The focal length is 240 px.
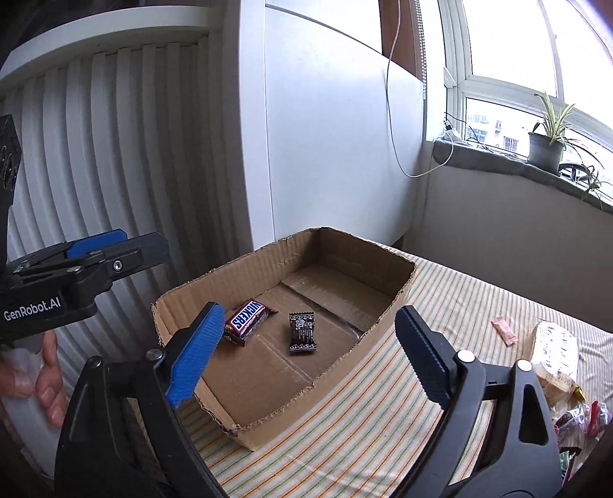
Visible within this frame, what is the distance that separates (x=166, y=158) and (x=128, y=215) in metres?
0.101

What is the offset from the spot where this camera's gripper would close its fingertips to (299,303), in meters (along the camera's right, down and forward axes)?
(-0.012, 0.041, 0.163)

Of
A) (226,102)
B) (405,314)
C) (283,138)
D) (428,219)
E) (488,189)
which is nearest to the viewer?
(405,314)

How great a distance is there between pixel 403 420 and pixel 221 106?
37.3cm

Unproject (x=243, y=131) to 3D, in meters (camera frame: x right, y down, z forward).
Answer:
(-0.068, -0.117, 0.224)

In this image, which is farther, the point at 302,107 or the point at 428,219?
the point at 428,219

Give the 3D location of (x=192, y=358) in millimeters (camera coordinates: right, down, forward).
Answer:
(-44, 45, 75)

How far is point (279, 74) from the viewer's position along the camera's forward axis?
23.3cm

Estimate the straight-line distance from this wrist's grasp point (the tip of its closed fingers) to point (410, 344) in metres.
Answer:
0.061

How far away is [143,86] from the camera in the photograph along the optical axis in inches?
8.38

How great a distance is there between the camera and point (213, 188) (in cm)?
32.1

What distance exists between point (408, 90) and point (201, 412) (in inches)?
29.48

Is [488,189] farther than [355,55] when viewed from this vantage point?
Yes

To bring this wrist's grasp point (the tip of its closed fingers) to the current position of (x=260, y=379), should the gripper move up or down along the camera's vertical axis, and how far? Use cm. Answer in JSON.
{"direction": "down", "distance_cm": 9.3}

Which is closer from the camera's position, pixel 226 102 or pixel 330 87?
pixel 226 102

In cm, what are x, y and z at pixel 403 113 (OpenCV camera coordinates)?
(24.7, -33.1, 50.7)

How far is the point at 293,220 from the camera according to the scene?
340 millimetres

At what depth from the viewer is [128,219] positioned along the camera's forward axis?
271 millimetres

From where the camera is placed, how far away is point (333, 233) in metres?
0.340

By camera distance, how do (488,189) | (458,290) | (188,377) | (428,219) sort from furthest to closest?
1. (428,219)
2. (488,189)
3. (458,290)
4. (188,377)

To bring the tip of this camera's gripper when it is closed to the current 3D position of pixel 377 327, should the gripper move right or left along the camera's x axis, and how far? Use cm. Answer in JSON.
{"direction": "right", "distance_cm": 6.0}

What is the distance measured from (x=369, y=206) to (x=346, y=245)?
21.4 centimetres

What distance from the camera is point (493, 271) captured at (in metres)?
0.606

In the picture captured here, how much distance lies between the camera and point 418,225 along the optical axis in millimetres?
779

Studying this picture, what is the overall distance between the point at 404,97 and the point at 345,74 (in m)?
0.270

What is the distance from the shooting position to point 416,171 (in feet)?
2.244

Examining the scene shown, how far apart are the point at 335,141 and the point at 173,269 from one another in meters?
0.340
